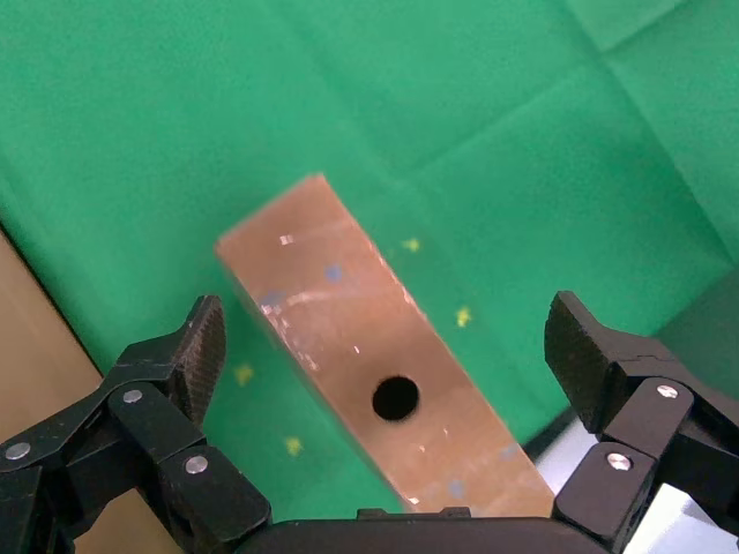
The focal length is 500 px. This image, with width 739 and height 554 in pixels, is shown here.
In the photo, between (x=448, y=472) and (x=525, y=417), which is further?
(x=525, y=417)

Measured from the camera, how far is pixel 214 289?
0.403 m

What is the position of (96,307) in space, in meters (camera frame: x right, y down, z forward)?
(-0.211, 0.024, 0.378)

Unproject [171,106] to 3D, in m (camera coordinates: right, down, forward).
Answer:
(-0.158, -0.136, 0.396)

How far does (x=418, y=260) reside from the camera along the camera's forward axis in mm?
454

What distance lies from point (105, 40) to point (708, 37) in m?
0.597

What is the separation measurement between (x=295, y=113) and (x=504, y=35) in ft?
0.717

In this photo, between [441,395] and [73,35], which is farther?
[73,35]

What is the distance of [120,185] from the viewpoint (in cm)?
38.4

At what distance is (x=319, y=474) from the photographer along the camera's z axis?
0.426 metres

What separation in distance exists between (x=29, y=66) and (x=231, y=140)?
15.6cm

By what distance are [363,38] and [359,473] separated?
0.381 metres

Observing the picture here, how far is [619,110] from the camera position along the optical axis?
20.33 inches

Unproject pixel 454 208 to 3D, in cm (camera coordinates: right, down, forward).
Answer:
(7.7, -6.3, 46.4)

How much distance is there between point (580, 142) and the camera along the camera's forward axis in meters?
0.503

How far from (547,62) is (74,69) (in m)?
0.419

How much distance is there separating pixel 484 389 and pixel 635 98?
336 millimetres

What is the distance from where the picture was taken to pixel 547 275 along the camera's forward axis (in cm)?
49.1

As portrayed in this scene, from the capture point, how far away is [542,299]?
489 millimetres

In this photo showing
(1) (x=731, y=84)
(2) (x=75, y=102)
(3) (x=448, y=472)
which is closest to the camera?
(3) (x=448, y=472)

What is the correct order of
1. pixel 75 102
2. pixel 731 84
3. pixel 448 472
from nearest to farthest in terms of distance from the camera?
1. pixel 448 472
2. pixel 75 102
3. pixel 731 84

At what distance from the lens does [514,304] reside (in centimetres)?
48.1

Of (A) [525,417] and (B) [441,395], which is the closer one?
(B) [441,395]
